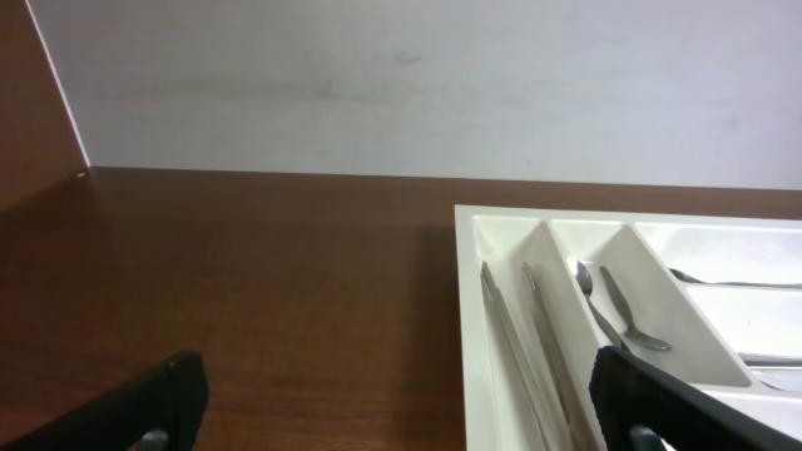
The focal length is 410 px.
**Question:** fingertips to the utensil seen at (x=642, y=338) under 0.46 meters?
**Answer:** yep

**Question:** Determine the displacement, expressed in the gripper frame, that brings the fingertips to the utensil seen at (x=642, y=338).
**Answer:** 0.195 meters to the right; 0.155 meters down; 0.185 meters forward

